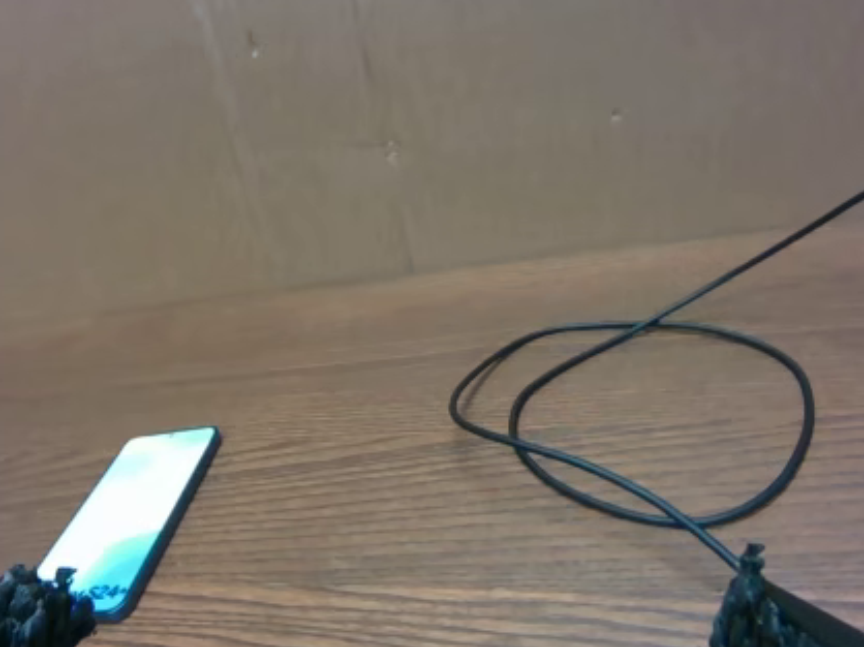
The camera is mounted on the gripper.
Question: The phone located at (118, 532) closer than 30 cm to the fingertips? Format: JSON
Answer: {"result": false}

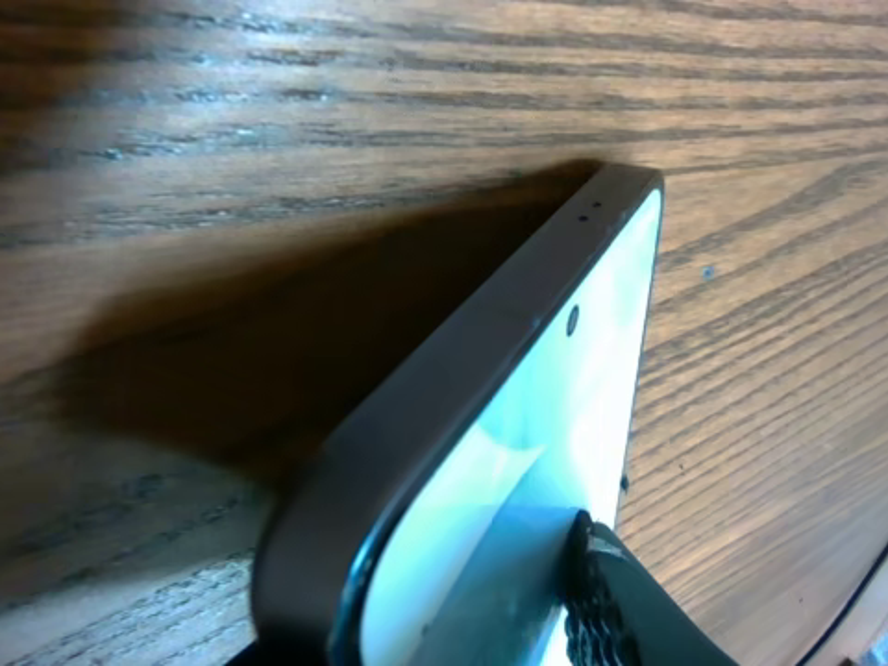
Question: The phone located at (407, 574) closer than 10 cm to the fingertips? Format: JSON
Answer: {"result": true}

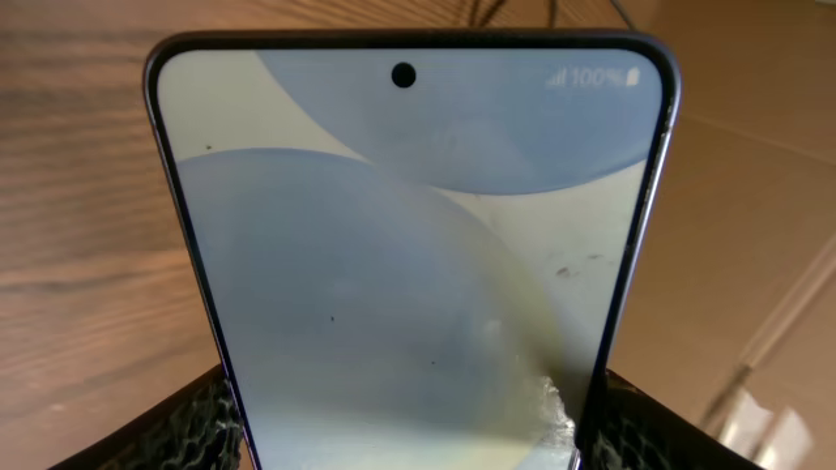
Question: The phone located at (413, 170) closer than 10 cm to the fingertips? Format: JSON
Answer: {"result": true}

